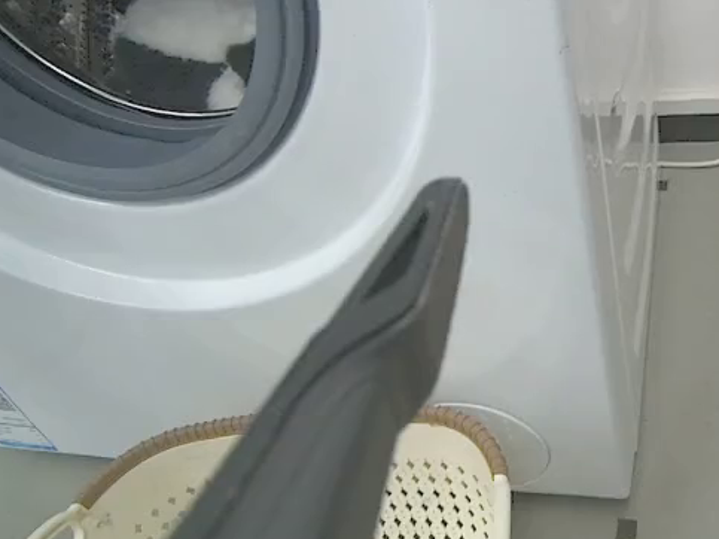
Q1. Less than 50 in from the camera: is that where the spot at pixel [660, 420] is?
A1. yes

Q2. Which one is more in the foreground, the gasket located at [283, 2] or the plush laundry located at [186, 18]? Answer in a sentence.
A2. In the comparison between the gasket located at [283, 2] and the plush laundry located at [186, 18], the closer to the camera is the gasket.

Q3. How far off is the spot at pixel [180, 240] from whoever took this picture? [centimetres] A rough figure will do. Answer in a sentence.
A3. The estimated depth of the spot at pixel [180, 240] from the camera is 55 cm.

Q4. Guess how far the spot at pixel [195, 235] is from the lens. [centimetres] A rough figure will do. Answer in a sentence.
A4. The z-distance from the camera to the spot at pixel [195, 235] is 54 cm.

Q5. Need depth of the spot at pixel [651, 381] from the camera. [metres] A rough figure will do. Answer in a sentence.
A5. The spot at pixel [651, 381] is at a depth of 0.67 m.

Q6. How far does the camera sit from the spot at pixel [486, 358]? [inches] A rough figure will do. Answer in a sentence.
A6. From where the picture was taken, the spot at pixel [486, 358] is about 20 in away.

